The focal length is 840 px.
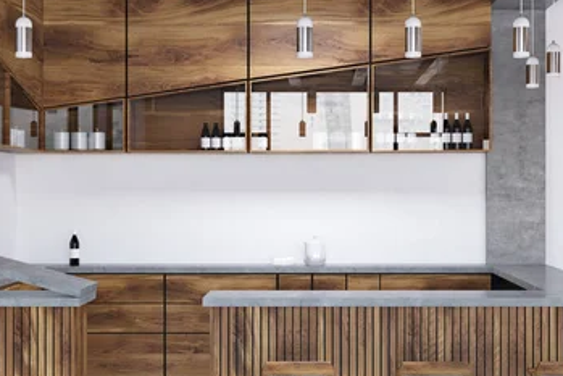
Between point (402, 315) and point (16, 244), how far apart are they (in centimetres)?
372

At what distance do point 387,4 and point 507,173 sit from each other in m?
1.61

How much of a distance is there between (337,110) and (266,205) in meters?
0.98

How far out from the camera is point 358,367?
4381 millimetres

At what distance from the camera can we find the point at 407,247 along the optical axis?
673cm

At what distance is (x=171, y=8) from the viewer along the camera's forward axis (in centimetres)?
650

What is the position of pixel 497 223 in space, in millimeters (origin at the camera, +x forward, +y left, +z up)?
(6559, -1702, -279)

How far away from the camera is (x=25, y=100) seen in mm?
6169

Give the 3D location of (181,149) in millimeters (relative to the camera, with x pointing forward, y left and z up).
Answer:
(6617, 774, 299)

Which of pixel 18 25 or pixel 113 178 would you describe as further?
pixel 113 178

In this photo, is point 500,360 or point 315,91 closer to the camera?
point 500,360

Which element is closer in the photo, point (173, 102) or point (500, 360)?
point (500, 360)

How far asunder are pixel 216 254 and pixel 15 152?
1.72 m

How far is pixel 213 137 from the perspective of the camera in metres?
6.55

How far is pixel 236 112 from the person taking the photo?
6.55 m

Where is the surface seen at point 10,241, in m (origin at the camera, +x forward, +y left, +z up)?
(6.75, 2.13, -0.42)

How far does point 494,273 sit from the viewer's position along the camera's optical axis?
6198mm

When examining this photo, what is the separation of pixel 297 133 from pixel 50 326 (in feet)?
8.80

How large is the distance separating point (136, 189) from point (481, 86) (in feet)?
9.37

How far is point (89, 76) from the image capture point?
258 inches

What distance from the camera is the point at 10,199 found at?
22.1 feet
